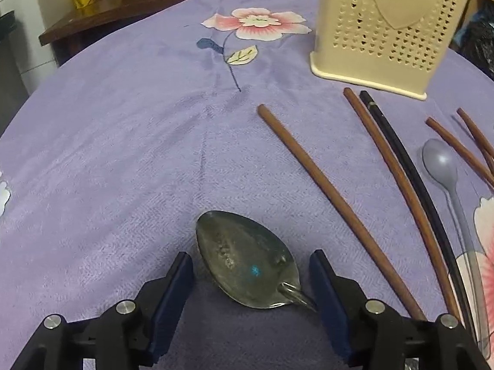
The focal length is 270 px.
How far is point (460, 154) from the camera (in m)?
0.180
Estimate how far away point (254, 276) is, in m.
0.108
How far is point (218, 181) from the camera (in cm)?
15.6
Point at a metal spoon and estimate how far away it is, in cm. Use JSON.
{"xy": [246, 265], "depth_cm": 11.0}
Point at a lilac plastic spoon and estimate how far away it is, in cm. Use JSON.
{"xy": [440, 162], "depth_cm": 15.9}
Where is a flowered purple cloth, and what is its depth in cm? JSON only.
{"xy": [120, 136], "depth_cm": 17.9}
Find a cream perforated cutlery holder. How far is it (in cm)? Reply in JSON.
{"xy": [388, 24], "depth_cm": 17.7}
